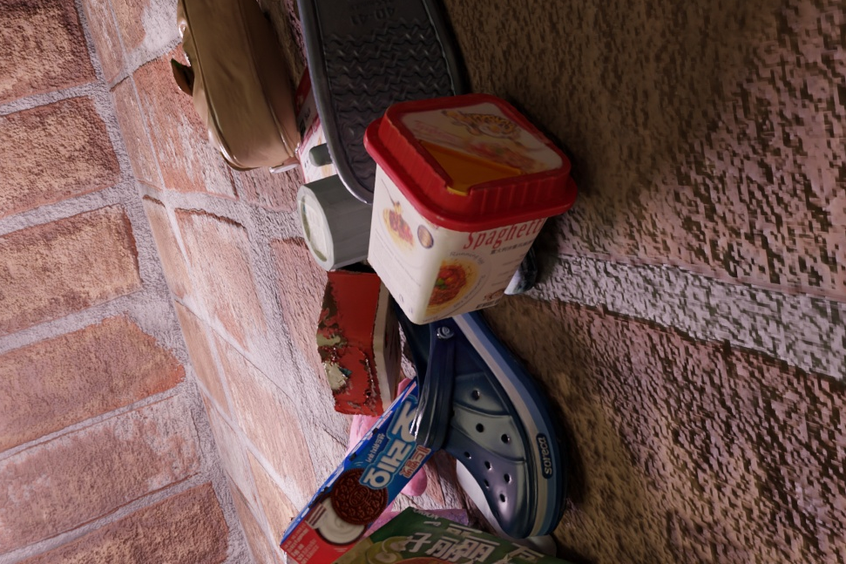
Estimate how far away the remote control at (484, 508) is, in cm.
73.8
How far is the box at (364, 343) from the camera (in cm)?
80.0
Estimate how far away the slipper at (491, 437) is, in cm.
66.8
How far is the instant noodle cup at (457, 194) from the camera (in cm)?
53.6
